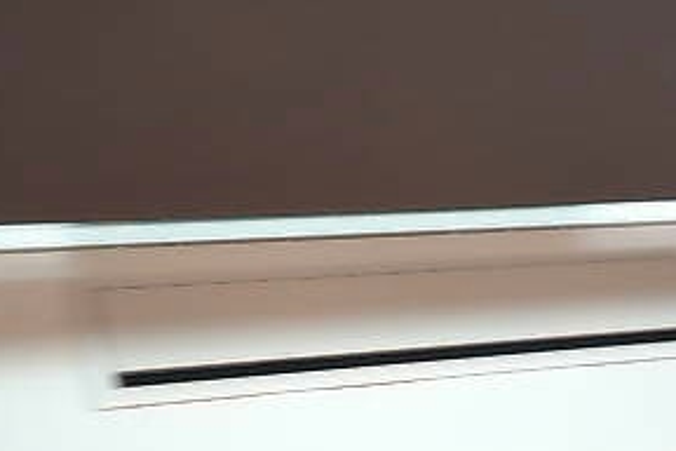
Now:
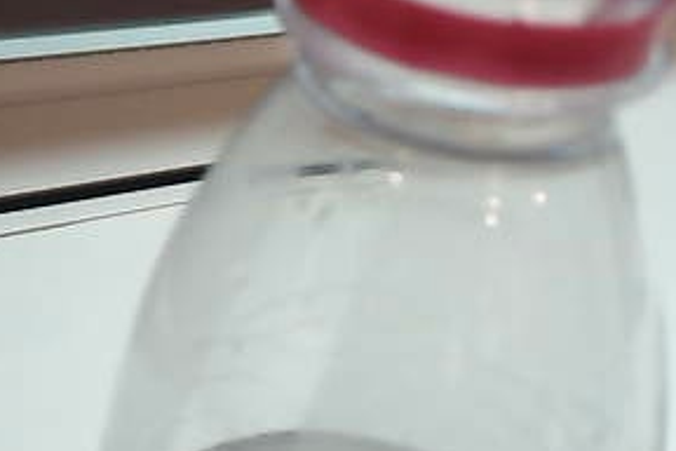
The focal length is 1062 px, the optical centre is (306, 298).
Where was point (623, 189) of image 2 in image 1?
out of view
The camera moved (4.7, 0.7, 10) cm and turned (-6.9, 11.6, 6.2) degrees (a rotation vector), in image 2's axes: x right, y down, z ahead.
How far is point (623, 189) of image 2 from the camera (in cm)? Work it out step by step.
In image 1: out of view, so can't triangulate
Depth ≈ 53.1 cm
